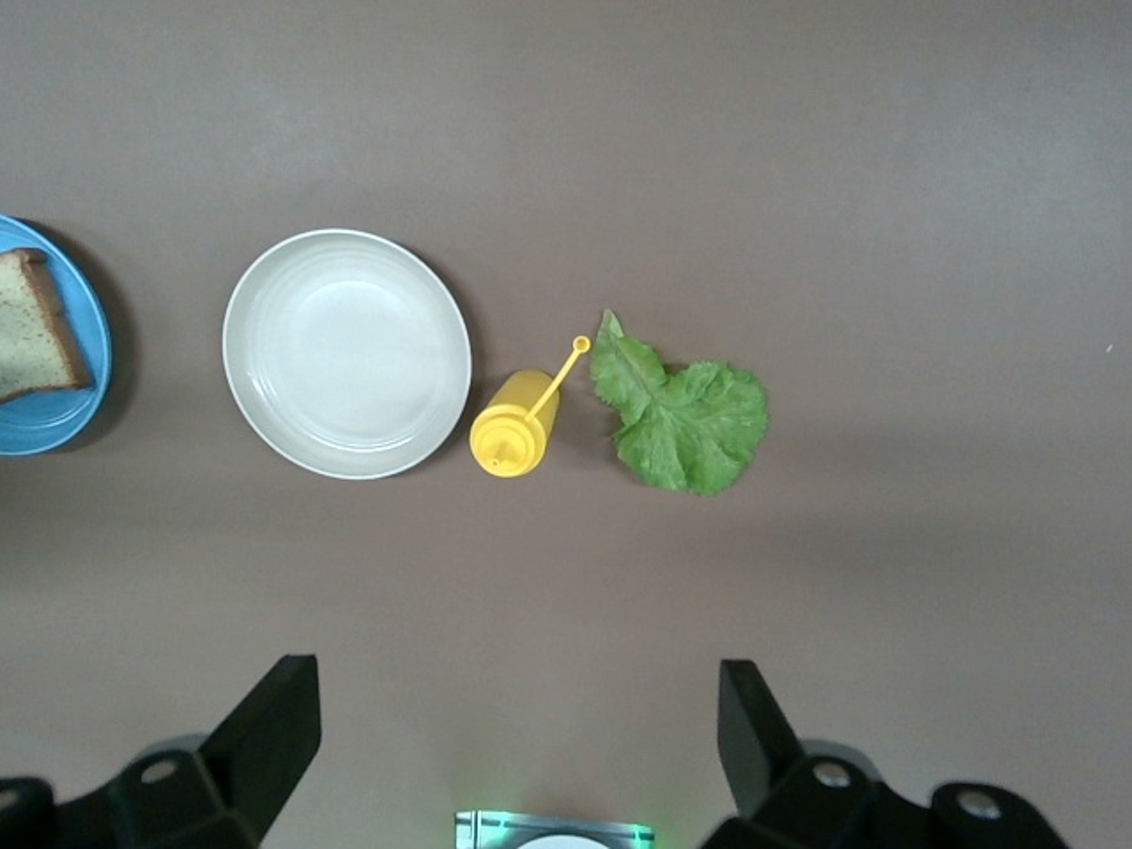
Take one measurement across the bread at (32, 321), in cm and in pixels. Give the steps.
Physical span ≈ 11.3 cm
Endpoints: (19, 248), (45, 390)
Span in the image = √((45 - 19)² + (390 - 248)²) = 144 px
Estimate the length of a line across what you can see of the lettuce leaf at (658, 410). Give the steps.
Physical span ≈ 13.9 cm
Endpoints: (595, 383), (752, 451)
Span in the image = √((752 - 595)² + (451 - 383)²) = 171 px
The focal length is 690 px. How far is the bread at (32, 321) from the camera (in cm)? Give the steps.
Depth = focal length · physical span / span in the image = 690 · 11.3 / 144 = 54.1 cm
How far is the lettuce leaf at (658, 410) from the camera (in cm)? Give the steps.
Depth = focal length · physical span / span in the image = 690 · 13.9 / 171 = 56.1 cm
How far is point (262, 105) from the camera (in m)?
0.512
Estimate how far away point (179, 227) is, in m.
0.538
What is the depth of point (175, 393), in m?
0.573
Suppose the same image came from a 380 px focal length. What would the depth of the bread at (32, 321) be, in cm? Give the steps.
Depth = focal length · physical span / span in the image = 380 · 11.3 / 144 = 29.8 cm
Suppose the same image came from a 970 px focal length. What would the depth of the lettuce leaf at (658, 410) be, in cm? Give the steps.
Depth = focal length · physical span / span in the image = 970 · 13.9 / 171 = 78.8 cm
